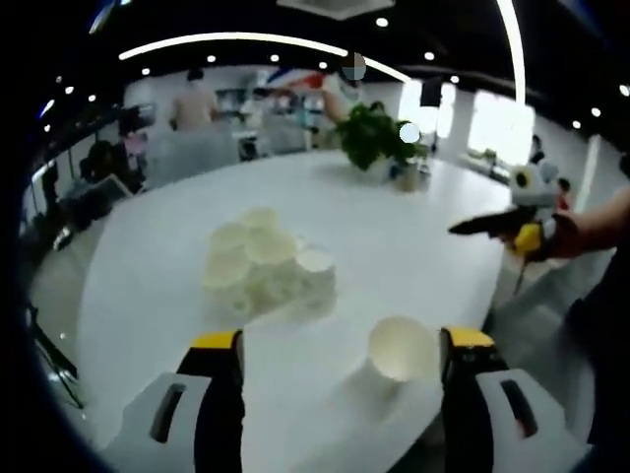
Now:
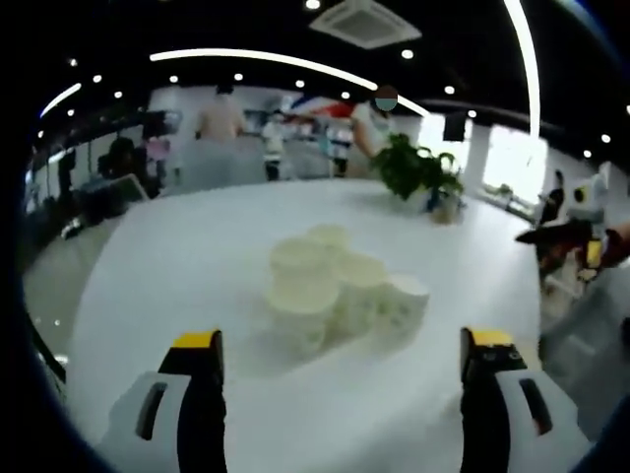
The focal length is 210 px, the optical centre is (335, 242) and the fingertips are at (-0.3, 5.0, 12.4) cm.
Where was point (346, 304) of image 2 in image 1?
[261, 279]
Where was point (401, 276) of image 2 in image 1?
[310, 253]
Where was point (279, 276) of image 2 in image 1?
[211, 259]
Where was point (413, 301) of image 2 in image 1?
[315, 276]
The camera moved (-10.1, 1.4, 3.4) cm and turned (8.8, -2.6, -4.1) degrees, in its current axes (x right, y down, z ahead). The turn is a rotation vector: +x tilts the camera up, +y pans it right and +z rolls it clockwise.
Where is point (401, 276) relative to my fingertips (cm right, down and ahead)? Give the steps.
Same point in image 1: (310, 253)
Lens distortion: small
Without the rotation = (310, 253) rotated by (-8.8, 2.6, 4.1) degrees = (317, 284)
Shift in x = 317 - 401 = -84 px
Pixels from centre = 317 - 335 = -18 px
Depth = (focal length * move right - pixels from centre * move ahead) / shift = (210 * (-10.1) - (-18) * 3.4) / (-84) = (-2121 - (-61.2)) / (-84) = -2059.8 / (-84) = 24.5 cm
Right of the camera ≈ 7.9 cm
Down from the camera ≈ 4.1 cm
From the fingertips = (right, down, depth) - fingertips = (7.9, 4.1, 24.5) - (-0.3, 5.0, 12.4) = (8.2, -0.9, 12.1) cm
Between the fingers? no
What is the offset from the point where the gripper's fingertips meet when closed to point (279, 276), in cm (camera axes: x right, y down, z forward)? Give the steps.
Same point in image 1: (211, 259)
Lens distortion: too large to triangulate
Depth by eye ≈ 21.9 cm
Right of the camera ≈ -6.1 cm
Down from the camera ≈ 3.7 cm
From the fingertips = (right, down, depth) - fingertips = (-6.1, 3.7, 21.9) - (-0.3, 5.0, 12.4) = (-5.8, -1.3, 9.5) cm
Between the fingers? no
